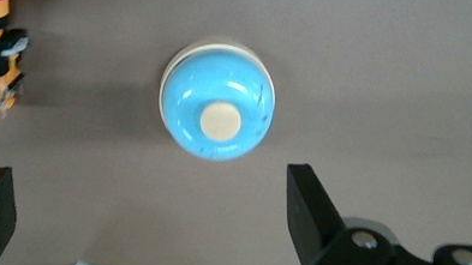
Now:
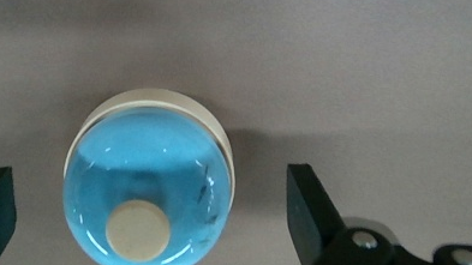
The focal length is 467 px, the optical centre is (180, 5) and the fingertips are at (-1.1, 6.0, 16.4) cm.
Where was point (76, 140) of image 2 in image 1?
[168, 72]
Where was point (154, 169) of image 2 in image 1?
[227, 86]
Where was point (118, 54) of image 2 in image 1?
[197, 15]
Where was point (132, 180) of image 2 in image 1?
[215, 90]
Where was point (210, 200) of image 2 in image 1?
[263, 106]
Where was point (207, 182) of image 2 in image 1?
[262, 95]
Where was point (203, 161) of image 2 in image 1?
[258, 83]
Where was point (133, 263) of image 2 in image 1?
[216, 142]
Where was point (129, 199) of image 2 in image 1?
[214, 102]
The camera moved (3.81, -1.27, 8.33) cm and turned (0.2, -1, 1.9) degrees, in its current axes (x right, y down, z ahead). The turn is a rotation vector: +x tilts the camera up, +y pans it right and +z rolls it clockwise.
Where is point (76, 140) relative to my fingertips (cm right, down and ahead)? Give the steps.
Same point in image 1: (168, 72)
Lens distortion: small
Without the rotation = (168, 72) rotated by (-0.2, 1, -1.9) degrees = (178, 74)
Disparity in x = 178 - 76 = 102 px
Pixels from centre = 178 - 180 = -2 px
Depth = (focal length × move right - pixels from centre × move ahead) / disparity = (467 × 3.81 - (-2) × 8.33) / 102 = (1779.27 - (-16.66)) / 102 = 1795.93 / 102 = 17.6 cm
Right of the camera = (x - centre x) × depth / focal length = (76 - 180) × 17.6 / 467 = -3.9 cm
Down from the camera = (y - centre y) × depth / focal length = (140 - 5) × 17.6 / 467 = 5.1 cm
From the fingertips = (right, down, depth) - fingertips = (-3.9, 5.1, 17.6) - (-1.1, 6.0, 16.4) = (-2.8, -0.9, 1.2) cm
Between the fingers? maybe
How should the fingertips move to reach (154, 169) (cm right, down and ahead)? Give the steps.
Same point in image 1: (227, 86)
Lens distortion: small
Without the rotation = (227, 86) rotated by (-0.2, 1, -1.9) degrees = (238, 86)
Disparity in x = 238 - 154 = 84 px
Pixels from centre = 238 - 180 = 58 px
Depth = (focal length × move right - pixels from centre × move ahead) / disparity = (467 × 3.81 - 58 × 8.33) / 84 = (1779.27 - 483.14) / 84 = 1296.13 / 84 = 15.4 cm
Right of the camera = (x - centre x) × depth / focal length = (154 - 180) × 15.4 / 467 = -0.9 cm
Down from the camera = (y - centre y) × depth / focal length = (169 - 5) × 15.4 / 467 = 5.4 cm
From the fingertips = (right, down, depth) - fingertips = (-0.9, 5.4, 15.4) - (-1.1, 6.0, 16.4) = (0.2, -0.6, -1.0) cm
Between the fingers? yes
